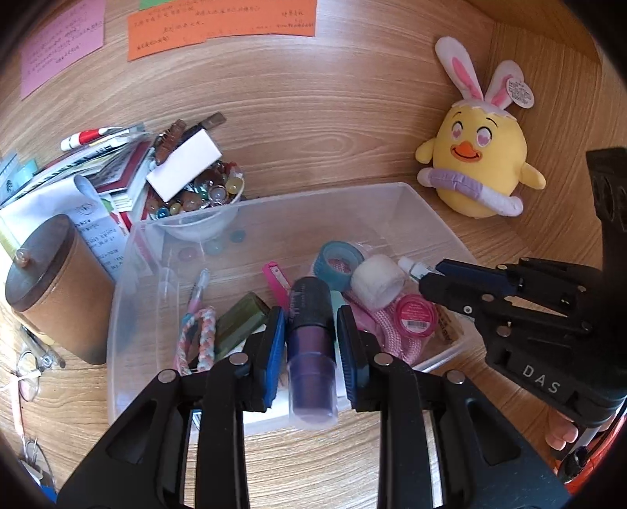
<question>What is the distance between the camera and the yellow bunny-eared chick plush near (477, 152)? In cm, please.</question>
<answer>23.7 cm</answer>
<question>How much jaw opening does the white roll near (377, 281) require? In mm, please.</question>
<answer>36 mm</answer>
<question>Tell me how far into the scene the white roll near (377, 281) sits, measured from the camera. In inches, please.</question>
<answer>6.1 in</answer>
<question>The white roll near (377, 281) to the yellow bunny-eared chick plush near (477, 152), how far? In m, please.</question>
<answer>0.240 m</answer>
